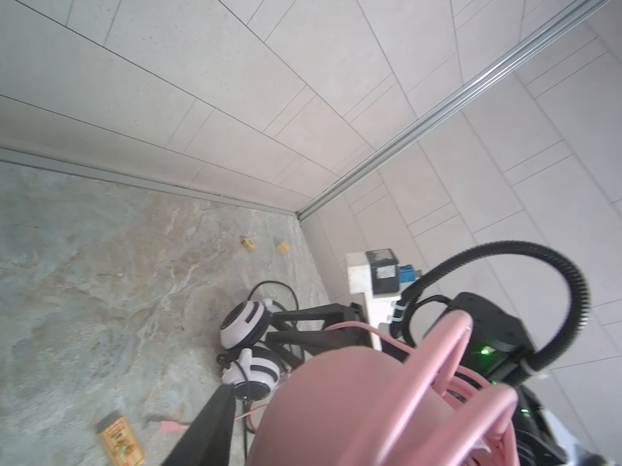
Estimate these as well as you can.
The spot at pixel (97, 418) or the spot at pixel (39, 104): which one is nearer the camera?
The spot at pixel (97, 418)

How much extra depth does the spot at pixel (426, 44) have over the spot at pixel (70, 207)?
0.181 m

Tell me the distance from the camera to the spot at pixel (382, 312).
0.249 m

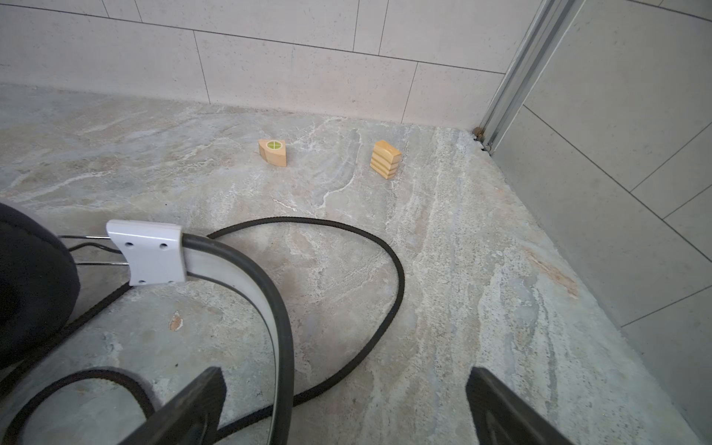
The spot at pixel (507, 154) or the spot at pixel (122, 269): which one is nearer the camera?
The spot at pixel (122, 269)

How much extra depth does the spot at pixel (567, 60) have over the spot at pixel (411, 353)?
0.152 m

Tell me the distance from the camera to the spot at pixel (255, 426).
0.135 m

